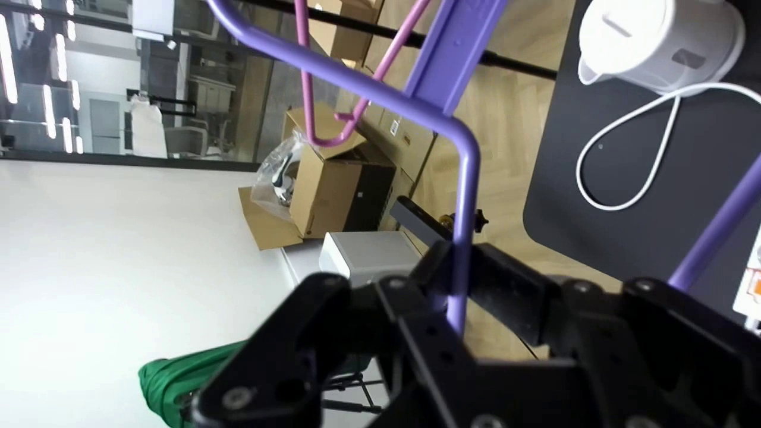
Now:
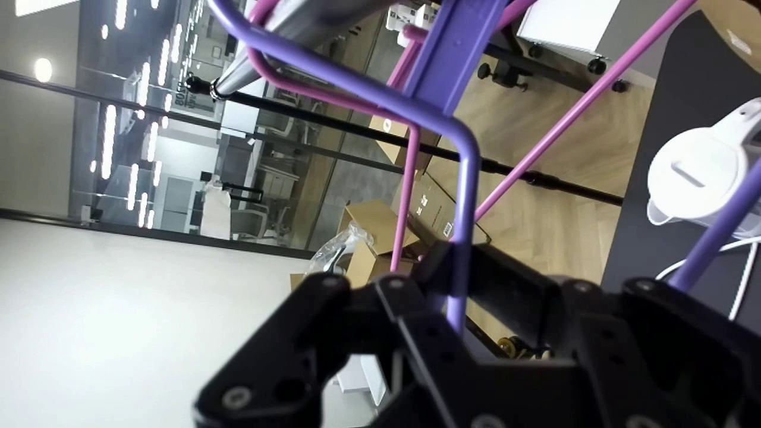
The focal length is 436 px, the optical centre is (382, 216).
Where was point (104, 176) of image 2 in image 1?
[12, 100]
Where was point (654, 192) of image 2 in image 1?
[585, 50]
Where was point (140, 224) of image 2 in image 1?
[68, 150]
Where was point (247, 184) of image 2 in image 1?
[179, 97]
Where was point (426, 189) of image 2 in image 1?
hidden
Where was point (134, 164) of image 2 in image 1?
[45, 85]
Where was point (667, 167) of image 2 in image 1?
[598, 20]
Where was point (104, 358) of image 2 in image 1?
[53, 289]
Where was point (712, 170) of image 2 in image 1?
[639, 17]
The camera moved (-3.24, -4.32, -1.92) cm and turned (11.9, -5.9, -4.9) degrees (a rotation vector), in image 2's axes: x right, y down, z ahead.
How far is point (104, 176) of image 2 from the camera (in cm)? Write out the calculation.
Same point in image 1: (12, 100)
Lens distortion: small
Corrected for the turn = (12, 100) rotated by (-11.9, 5.9, 4.9) degrees = (101, 172)
Shift in y = 172 - 176 = -4 px, too small to triangulate
Depth by eye ~ 378.0 cm
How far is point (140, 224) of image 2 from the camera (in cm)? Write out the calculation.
Same point in image 1: (68, 150)
Lens distortion: small
Corrected for the turn = (68, 150) rotated by (-11.9, 5.9, 4.9) degrees = (138, 220)
Shift in y = 220 - 224 = -4 px, too small to triangulate
Depth by eye ~ 391.8 cm
